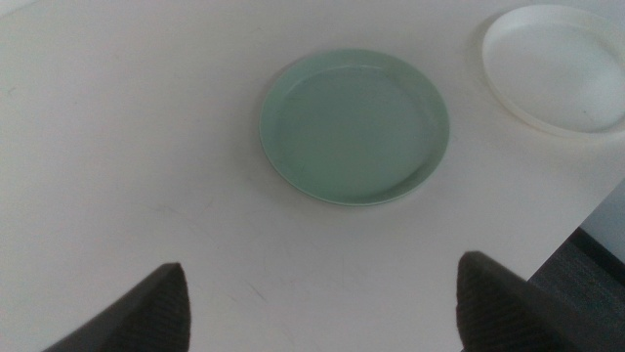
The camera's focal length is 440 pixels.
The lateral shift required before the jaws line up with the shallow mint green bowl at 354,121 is 4.1 cm right.
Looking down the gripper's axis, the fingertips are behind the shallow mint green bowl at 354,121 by 35.3 cm.
